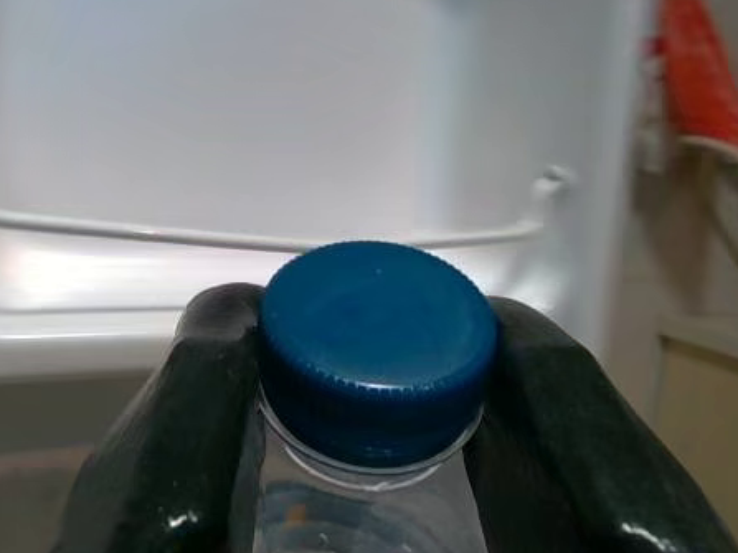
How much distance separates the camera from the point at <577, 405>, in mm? 69 mm
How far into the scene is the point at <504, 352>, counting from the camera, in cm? 7.8 cm
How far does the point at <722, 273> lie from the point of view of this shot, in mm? 1044 mm
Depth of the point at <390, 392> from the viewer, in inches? 2.8 in
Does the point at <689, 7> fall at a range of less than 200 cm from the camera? Yep
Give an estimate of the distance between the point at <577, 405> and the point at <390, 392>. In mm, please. 18 mm
